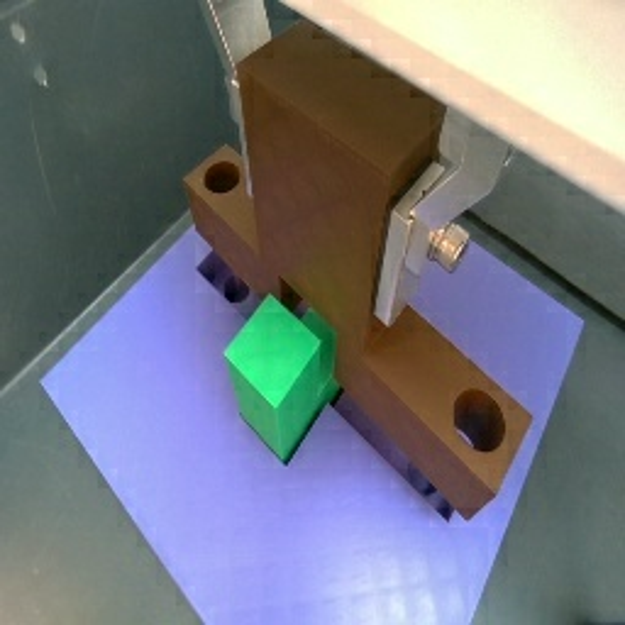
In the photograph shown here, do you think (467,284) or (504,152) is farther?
(467,284)

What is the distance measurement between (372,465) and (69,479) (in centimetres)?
19.3

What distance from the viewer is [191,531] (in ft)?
0.600

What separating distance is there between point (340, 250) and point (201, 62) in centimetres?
24.7

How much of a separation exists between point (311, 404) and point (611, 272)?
25.4 centimetres

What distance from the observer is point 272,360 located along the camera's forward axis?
6.37 inches

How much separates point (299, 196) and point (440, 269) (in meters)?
0.146

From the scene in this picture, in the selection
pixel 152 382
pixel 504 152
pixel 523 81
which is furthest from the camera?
pixel 152 382

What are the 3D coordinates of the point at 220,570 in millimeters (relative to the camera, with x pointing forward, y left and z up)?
(176, 39, -90)

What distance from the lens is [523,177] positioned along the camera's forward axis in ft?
1.007

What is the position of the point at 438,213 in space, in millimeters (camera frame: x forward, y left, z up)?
(106, -37, 21)

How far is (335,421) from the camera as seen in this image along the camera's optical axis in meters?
0.206

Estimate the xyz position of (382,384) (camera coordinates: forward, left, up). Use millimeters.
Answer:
(156, -31, -22)

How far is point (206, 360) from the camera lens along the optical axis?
0.723 ft

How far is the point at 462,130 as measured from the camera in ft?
0.306

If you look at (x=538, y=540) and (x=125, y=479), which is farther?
(x=538, y=540)

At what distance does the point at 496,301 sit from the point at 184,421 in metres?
0.194

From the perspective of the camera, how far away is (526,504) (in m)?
0.239

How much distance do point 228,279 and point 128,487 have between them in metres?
0.119

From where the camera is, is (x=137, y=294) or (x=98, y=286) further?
(x=98, y=286)

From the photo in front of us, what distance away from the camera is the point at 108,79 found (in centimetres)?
26.5

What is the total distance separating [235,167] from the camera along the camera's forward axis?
0.212 metres

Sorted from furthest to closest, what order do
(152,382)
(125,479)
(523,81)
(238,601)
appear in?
(152,382)
(125,479)
(238,601)
(523,81)
